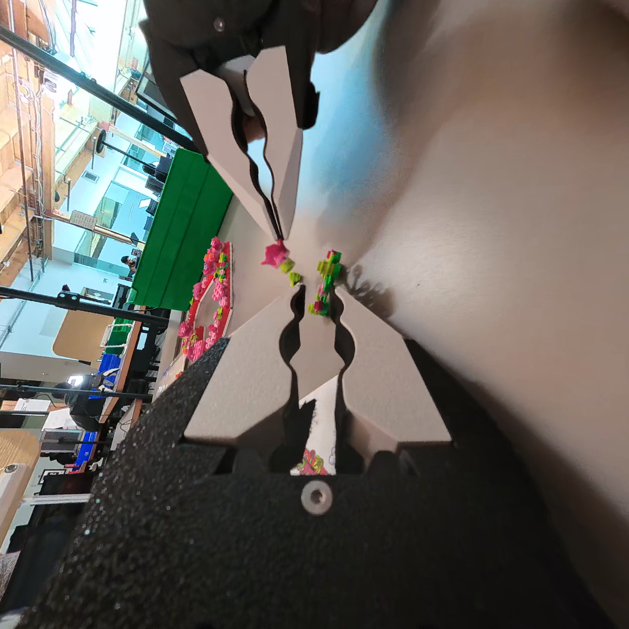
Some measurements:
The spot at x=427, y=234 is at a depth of 13 centimetres.
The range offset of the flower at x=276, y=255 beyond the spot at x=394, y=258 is 5 centimetres.
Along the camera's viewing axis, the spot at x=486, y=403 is 9 centimetres out.
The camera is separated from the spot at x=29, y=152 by 486 centimetres.
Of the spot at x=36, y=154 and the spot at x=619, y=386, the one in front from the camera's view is the spot at x=619, y=386.
